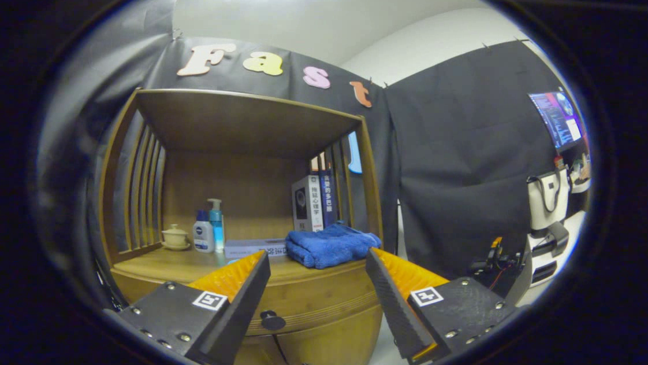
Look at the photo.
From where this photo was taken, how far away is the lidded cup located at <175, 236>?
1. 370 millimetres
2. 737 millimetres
1
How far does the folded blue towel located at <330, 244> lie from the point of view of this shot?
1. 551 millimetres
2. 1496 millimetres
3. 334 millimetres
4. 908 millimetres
3
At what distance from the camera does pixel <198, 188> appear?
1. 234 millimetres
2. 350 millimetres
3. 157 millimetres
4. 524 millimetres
4
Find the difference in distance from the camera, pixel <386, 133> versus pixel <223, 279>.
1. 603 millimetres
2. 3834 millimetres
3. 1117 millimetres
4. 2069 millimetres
3
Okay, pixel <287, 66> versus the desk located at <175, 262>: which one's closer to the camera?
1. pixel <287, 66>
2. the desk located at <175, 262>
2
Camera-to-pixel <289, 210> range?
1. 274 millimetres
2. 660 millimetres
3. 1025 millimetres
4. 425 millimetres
2
